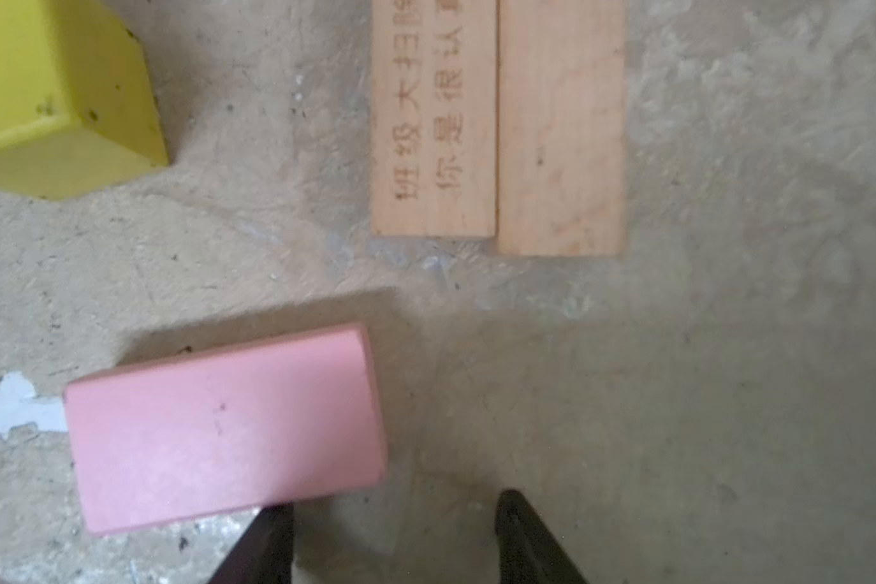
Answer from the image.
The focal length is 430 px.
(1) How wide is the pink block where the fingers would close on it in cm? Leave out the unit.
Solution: 3
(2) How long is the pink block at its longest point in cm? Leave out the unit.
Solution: 6
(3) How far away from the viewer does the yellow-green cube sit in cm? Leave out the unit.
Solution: 7
